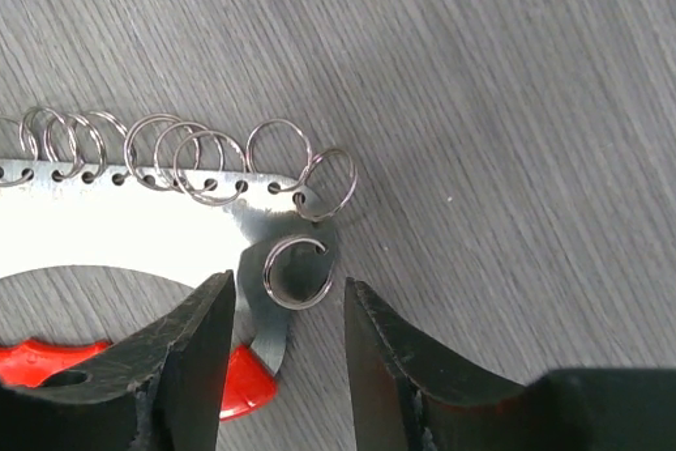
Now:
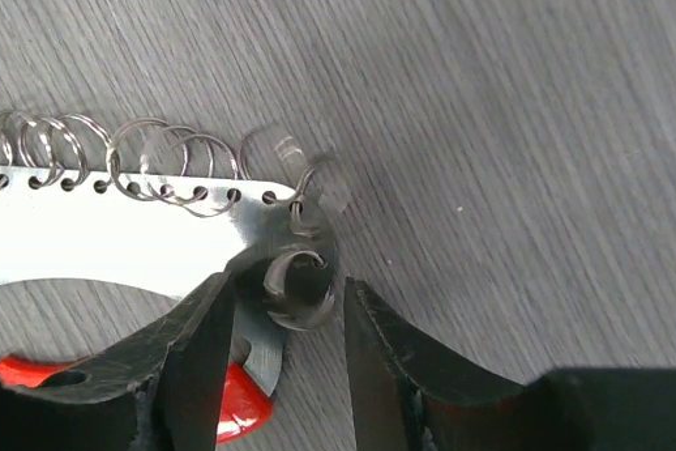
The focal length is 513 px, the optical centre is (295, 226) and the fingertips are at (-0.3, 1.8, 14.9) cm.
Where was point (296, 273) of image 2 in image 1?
[299, 259]
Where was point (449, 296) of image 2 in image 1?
[441, 280]
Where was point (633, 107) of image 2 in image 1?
[606, 106]
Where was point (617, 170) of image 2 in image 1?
[593, 163]
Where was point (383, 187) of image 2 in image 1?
[378, 179]
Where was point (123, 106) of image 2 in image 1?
[139, 105]
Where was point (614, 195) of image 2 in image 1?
[590, 186]
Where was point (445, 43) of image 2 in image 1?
[434, 48]
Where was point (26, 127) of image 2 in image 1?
[52, 124]
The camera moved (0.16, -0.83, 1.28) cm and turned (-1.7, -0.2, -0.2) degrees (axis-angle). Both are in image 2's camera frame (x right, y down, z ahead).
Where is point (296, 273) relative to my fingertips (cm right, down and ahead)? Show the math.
Same point in image 1: (299, 259)
Lens distortion: small
Corrected for the turn = (299, 259) rotated by (1.7, 0.2, 0.2) degrees = (301, 244)
Parallax in y = 244 − 273 = -29 px
Pixels from centre = 244 − 226 = 18 px
Depth = (focal length × move down − pixels from centre × move ahead) ÷ parallax = (513 × (-0.83) − 18 × 1.28) ÷ (-29) = (-425.79 − 23.04) ÷ (-29) = -448.83 ÷ (-29) = 15.5 cm
Right of the camera = (x − centre x) × depth ÷ focal length = (296 − 295) × 15.5 ÷ 513 = 0.0 cm
Down from the camera = (y − centre y) × depth ÷ focal length = (273 − 226) × 15.5 ÷ 513 = 1.4 cm
From the fingertips = (right, down, depth) − fingertips = (0.0, 1.4, 15.5) − (-0.3, 1.8, 14.9) = (0.3, -0.4, 0.6) cm
Is that point where the fingertips would close? maybe
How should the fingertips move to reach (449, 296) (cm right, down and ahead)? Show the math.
Same point in image 1: (441, 280)
Lens distortion: small
Corrected for the turn = (441, 280) rotated by (1.7, 0.2, 0.2) degrees = (442, 265)
Parallax in y = 265 − 296 = -31 px
Pixels from centre = 265 − 226 = 39 px
Depth = (focal length × move down − pixels from centre × move ahead) ÷ parallax = (513 × (-0.83) − 39 × 1.28) ÷ (-31) = (-425.79 − 49.92) ÷ (-31) = -475.71 ÷ (-31) = 15.3 cm
Right of the camera = (x − centre x) × depth ÷ focal length = (449 − 295) × 15.3 ÷ 513 = 4.6 cm
Down from the camera = (y − centre y) × depth ÷ focal length = (296 − 226) × 15.3 ÷ 513 = 2.1 cm
From the fingertips = (right, down, depth) − fingertips = (4.6, 2.1, 15.3) − (-0.3, 1.8, 14.9) = (4.9, 0.3, 0.4) cm
Is that point where the fingertips would close? maybe
